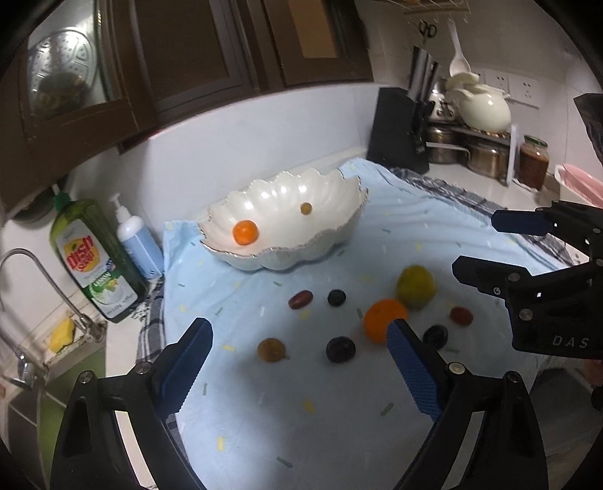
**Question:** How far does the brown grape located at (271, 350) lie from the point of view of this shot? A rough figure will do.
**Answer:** 9 inches

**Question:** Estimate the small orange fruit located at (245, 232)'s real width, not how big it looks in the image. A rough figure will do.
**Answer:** 2 inches

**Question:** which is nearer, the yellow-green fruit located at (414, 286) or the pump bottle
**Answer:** The yellow-green fruit

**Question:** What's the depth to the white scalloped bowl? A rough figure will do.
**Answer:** 11 inches

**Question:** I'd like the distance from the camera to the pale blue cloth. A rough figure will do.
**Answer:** 7 inches

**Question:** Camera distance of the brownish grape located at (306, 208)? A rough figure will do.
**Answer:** 17 inches

